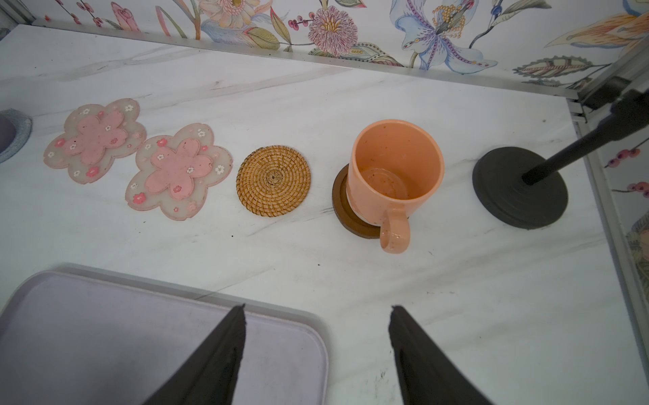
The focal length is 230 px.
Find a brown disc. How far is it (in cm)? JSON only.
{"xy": [343, 207], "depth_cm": 30.3}
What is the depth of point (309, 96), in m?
0.393
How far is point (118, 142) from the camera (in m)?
0.364
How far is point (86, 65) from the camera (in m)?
0.438
